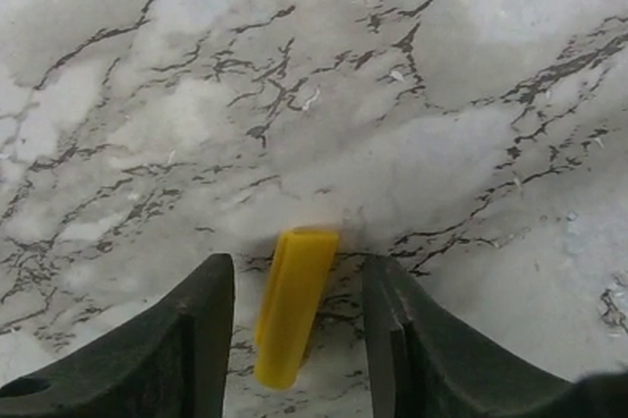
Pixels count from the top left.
How wide must the gripper open to fit around the yellow cap? 1.3 cm
The yellow cap — how long is it? 4.2 cm
